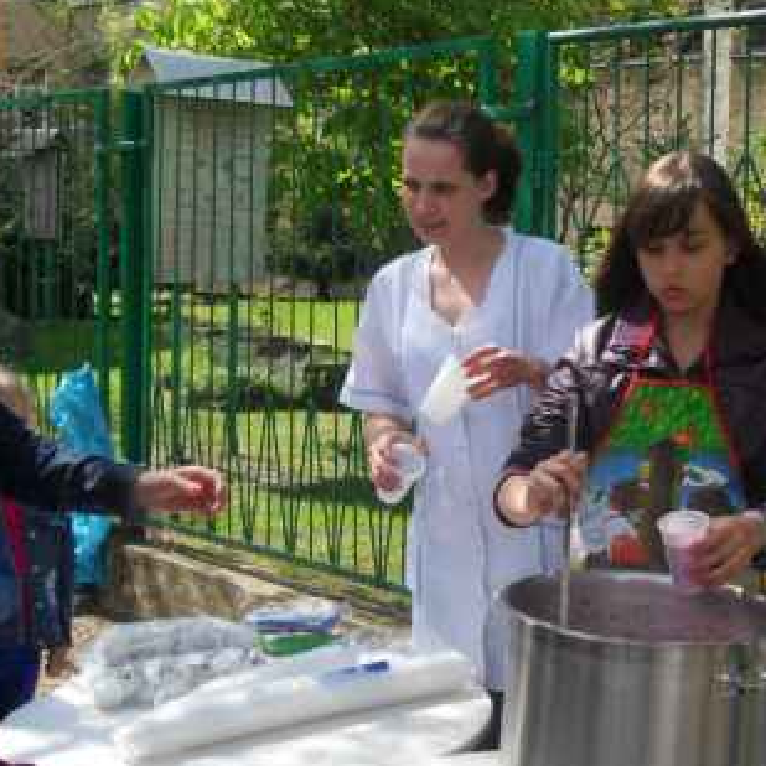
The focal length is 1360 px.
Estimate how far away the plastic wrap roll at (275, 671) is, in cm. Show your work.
Endpoints: (160, 703), (369, 650)
True size ≈ 40.6 cm
Size in pixels = √((369 − 160)² + (703 − 650)²) = 216 px
Depth = focal length × true size / size in pixels = 1360 × 40.6 / 216 = 255.6 cm
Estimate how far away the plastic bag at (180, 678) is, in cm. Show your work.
Endpoints: (87, 688), (250, 665)
True size ≈ 31.7 cm
Size in pixels = √((250 − 87)² + (688 − 665)²) = 165 px
Depth = focal length × true size / size in pixels = 1360 × 31.7 / 165 = 261.3 cm
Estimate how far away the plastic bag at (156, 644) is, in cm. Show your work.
Endpoints: (81, 653), (255, 633)
True size ≈ 36.2 cm
Size in pixels = √((255 − 81)² + (653 − 633)²) = 175 px
Depth = focal length × true size / size in pixels = 1360 × 36.2 / 175 = 281.3 cm
